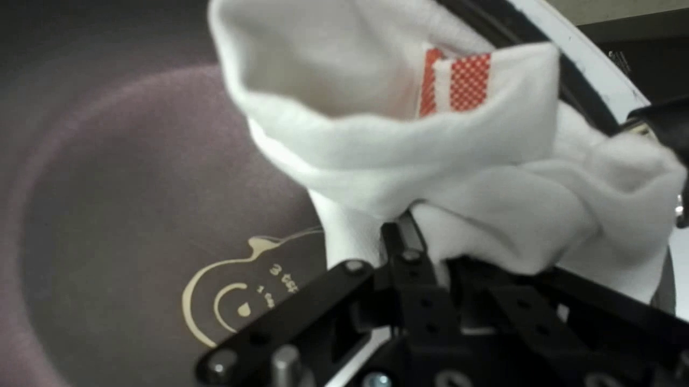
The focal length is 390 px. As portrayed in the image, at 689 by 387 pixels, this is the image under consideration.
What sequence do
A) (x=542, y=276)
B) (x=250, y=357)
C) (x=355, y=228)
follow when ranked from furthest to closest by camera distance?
1. (x=355, y=228)
2. (x=542, y=276)
3. (x=250, y=357)

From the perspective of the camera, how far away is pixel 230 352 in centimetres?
8.5

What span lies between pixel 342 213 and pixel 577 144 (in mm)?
87

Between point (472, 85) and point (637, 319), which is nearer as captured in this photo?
point (637, 319)

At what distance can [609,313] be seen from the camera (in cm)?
10.3

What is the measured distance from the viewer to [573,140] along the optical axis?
0.446ft

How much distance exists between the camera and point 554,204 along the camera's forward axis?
0.424 feet

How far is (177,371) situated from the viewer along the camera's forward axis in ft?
0.700

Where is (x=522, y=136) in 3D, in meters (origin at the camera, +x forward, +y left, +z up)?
(0.131, -0.059, 0.019)

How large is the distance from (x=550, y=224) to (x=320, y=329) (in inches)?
3.27

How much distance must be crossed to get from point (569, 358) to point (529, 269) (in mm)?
46

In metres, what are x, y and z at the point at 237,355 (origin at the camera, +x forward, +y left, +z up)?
(0.085, 0.023, -0.034)

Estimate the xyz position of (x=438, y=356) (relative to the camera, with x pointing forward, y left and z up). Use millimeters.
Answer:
(78, -18, -32)

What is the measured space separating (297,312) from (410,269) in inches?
1.58

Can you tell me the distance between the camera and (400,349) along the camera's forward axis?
0.294 ft

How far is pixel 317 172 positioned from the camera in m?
0.143

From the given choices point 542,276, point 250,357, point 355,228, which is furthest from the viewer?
point 355,228

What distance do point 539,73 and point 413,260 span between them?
2.90 inches

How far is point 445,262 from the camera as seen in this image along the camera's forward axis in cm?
13.5

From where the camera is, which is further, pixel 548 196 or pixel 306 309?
pixel 548 196

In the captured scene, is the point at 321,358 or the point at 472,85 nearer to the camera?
the point at 321,358

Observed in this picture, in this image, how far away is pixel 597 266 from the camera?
0.143 m

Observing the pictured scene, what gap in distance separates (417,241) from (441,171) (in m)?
0.026
